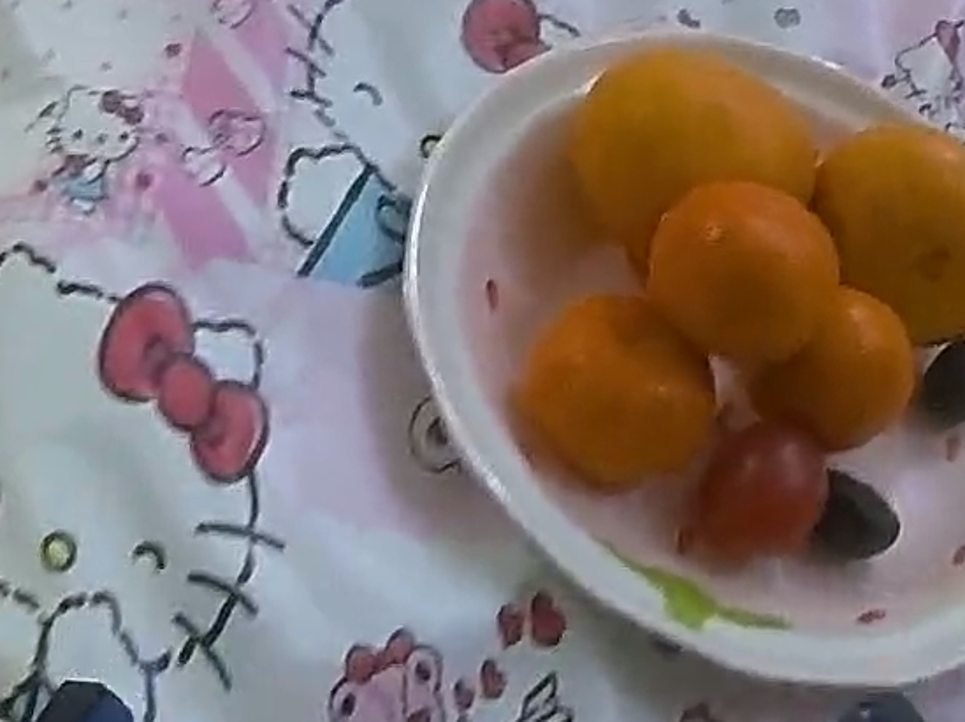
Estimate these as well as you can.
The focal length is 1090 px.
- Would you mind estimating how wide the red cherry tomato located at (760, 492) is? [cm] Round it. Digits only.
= 3
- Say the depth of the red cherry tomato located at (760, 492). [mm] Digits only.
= 246
